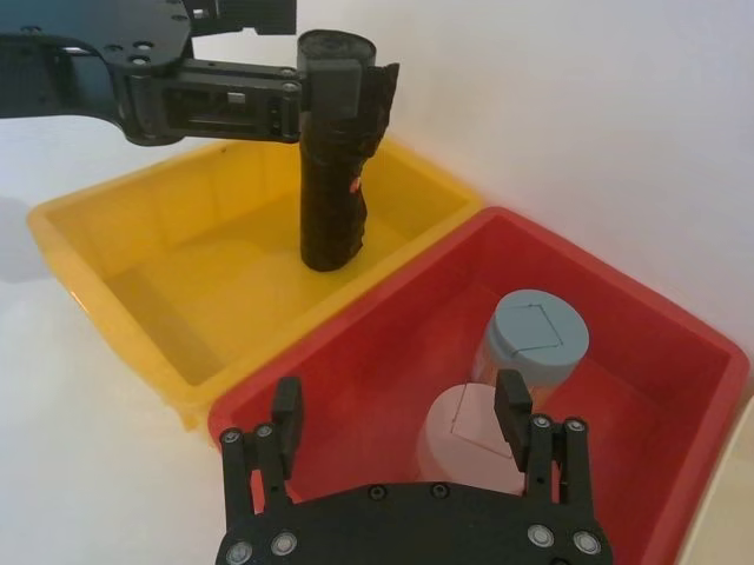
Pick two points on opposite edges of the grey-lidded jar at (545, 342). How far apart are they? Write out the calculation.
True size ≈ 4.7 cm
Endpoints: (495, 311), (579, 363)
Size in the image = √((579 - 495)² + (363 - 311)²) = 99 px
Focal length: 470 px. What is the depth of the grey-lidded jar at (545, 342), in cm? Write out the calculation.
Distance from the camera = focal length × true size / size in the image = 470 × 4.7 / 99 = 22.3 cm
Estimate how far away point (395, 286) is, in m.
0.264
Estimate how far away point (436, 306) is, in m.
0.324
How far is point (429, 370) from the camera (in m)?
0.305
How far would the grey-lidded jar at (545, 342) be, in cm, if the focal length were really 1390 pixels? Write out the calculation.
Distance from the camera = focal length × true size / size in the image = 1390 × 4.7 / 99 = 66.0 cm
